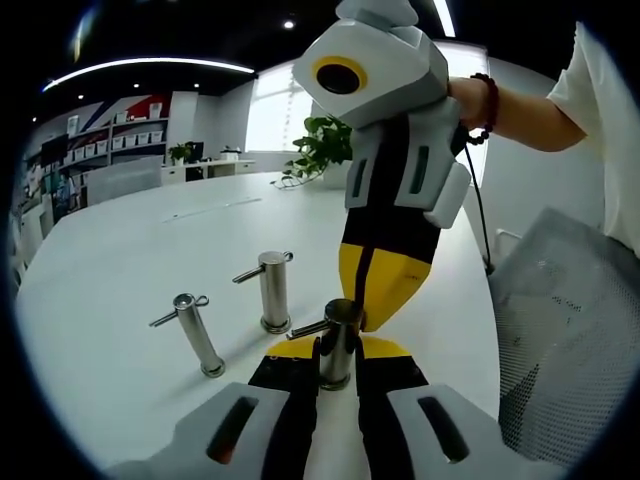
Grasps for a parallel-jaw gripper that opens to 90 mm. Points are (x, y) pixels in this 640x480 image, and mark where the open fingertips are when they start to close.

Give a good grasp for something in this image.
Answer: [[236, 293], [303, 294]]

